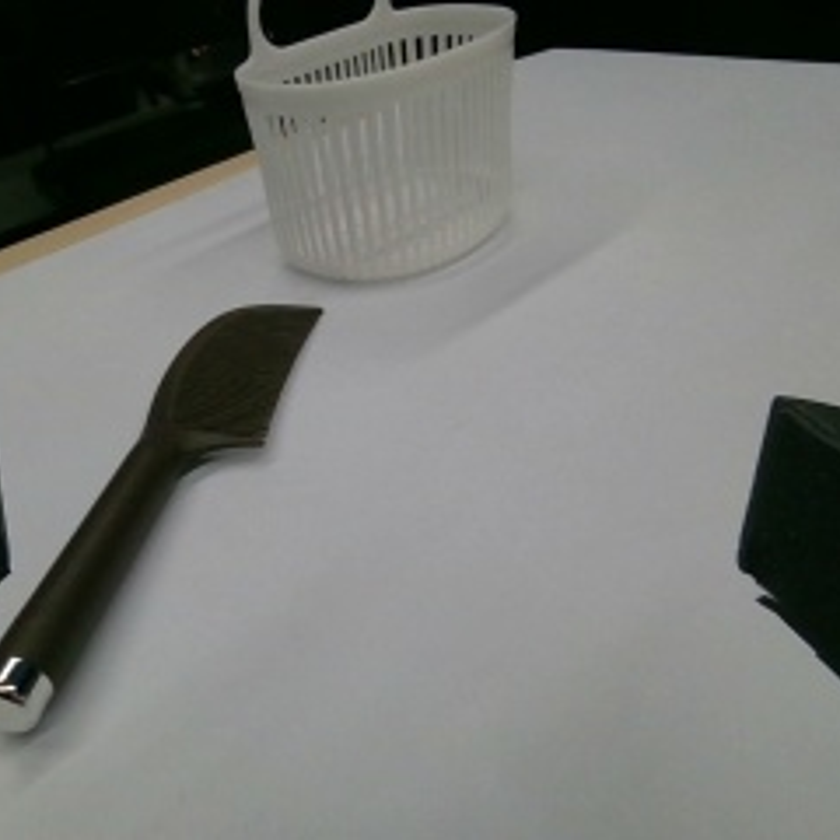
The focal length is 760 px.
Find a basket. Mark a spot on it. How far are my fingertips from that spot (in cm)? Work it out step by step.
Where the fingertips would meet: pixel (386, 433), depth ≈ 11.2 cm
Basket: pixel (376, 99), depth ≈ 30.0 cm
Ahead = object depth - fingertip depth = 30.0 - 11.2 = 18.8 cm
Right of the fingertips ≈ 1.3 cm
Down from the fingertips ≈ -12.9 cm
Distance = sqrt(ahead^2 + right^2 + down^2) = sqrt(18.8^2 + 1.3^2 + (-12.9)^2) = 22.8 cm
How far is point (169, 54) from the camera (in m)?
1.145
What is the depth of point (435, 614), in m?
0.200
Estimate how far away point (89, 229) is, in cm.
53.6
